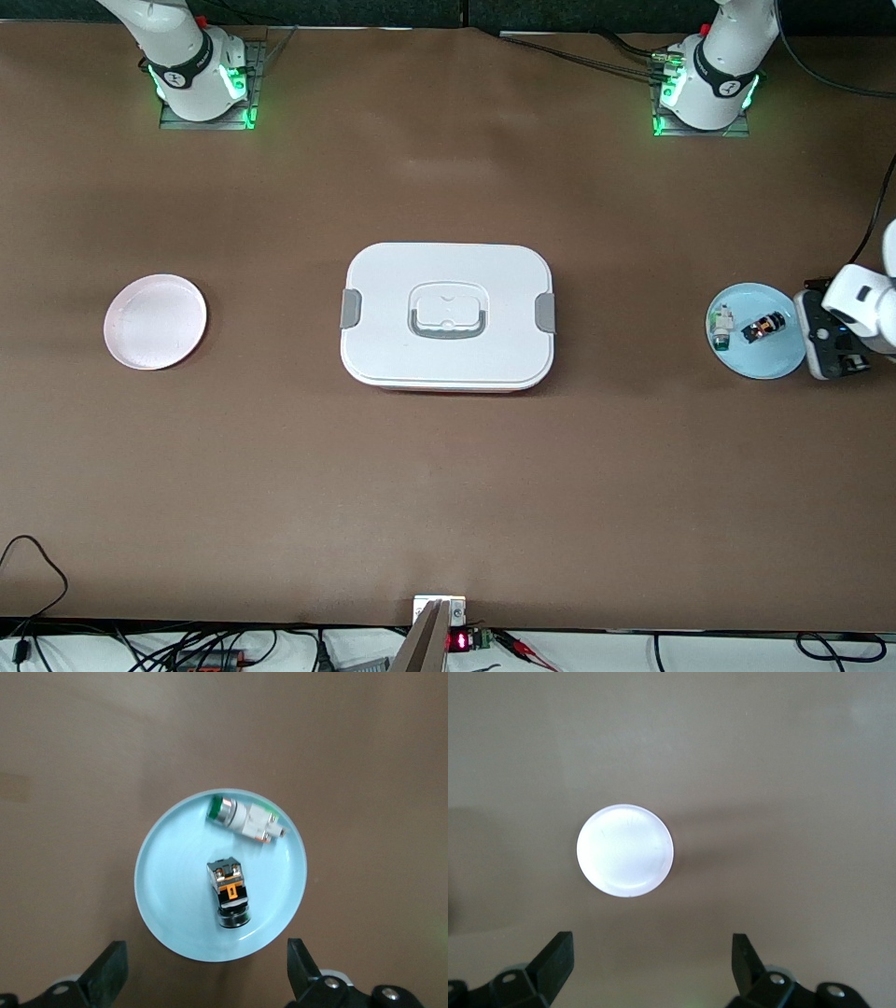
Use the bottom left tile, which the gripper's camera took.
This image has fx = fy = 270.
Compute the displacement from the fingertips to the switch @ (230, 894) in the end-effector frame. Report lengths in mm. No need to be exact. Use signs: + is left and up and forward.
-14, 3, 104

